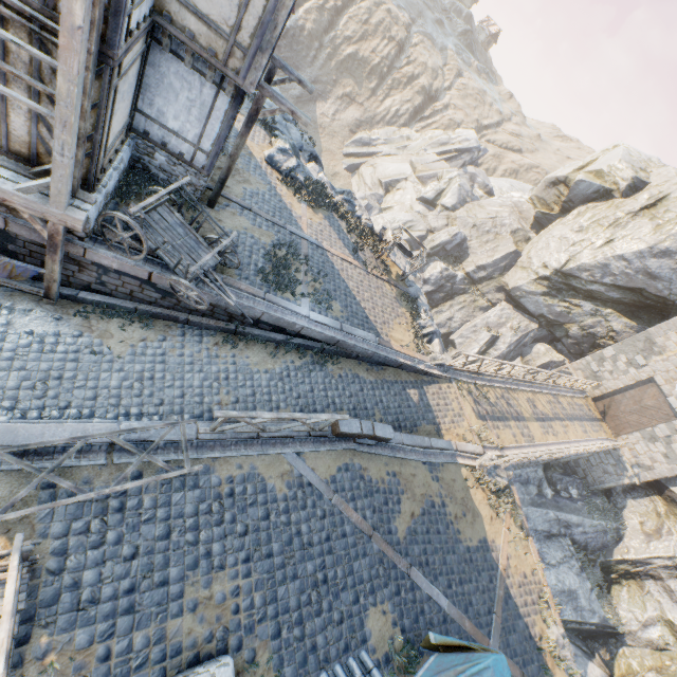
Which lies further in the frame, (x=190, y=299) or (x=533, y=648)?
(x=533, y=648)

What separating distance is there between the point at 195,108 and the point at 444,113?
5405cm

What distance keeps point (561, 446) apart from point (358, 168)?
36.8 meters

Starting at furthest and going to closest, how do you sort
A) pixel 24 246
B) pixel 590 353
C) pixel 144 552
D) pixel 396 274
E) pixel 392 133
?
pixel 392 133 > pixel 590 353 > pixel 396 274 > pixel 24 246 > pixel 144 552

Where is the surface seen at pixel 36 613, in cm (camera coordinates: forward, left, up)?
(481, 429, -390)

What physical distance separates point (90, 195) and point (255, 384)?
20.6 ft

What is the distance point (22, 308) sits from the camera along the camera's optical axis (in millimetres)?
8781

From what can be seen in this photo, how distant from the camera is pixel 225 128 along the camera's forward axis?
9320 mm

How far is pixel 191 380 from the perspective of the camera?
9789 millimetres

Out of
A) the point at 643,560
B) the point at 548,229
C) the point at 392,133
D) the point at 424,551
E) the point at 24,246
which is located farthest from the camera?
the point at 392,133

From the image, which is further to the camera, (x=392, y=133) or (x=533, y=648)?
(x=392, y=133)

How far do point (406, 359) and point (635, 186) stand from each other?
30.2m

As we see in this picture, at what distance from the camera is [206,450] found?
7.29 metres

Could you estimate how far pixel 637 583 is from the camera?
20156 millimetres

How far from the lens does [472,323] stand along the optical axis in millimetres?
31781

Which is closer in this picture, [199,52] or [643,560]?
[199,52]

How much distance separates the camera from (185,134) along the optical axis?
9.48m

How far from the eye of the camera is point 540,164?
56.0m

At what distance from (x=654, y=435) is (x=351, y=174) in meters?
37.8

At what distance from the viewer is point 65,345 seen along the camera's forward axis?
28.8ft

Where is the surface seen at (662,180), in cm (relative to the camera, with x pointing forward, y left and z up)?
(2778, -2661, 1298)

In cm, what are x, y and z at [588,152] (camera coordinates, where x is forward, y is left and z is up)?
(7088, -5238, 3887)

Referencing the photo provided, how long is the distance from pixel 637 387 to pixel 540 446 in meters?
13.5
